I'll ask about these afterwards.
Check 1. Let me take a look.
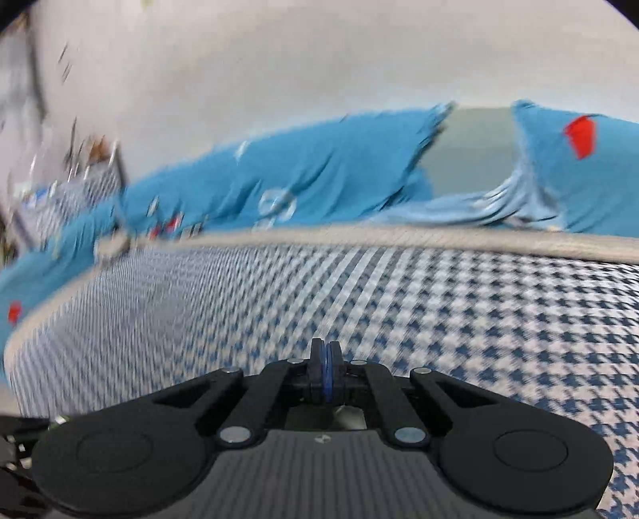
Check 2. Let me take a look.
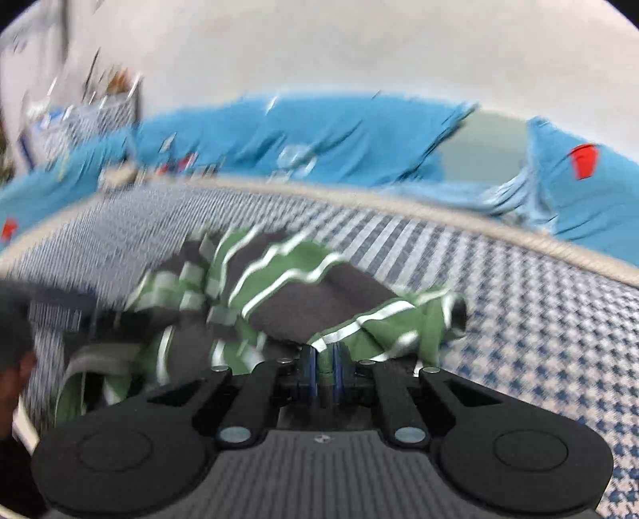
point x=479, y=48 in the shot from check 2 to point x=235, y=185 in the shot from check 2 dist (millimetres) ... 508
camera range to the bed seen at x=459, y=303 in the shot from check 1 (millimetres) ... 262
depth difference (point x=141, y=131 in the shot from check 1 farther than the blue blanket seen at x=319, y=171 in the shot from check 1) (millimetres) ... 249
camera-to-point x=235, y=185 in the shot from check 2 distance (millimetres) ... 535
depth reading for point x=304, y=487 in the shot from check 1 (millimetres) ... 42
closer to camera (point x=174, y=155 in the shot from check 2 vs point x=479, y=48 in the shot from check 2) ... point x=479, y=48 in the shot from check 2
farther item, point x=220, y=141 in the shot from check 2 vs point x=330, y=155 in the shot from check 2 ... point x=220, y=141 in the shot from check 2
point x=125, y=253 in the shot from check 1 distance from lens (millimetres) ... 695
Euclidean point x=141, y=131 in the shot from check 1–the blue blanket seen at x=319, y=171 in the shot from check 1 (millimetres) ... 638
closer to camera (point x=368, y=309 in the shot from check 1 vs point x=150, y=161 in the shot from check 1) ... point x=368, y=309 in the shot from check 1
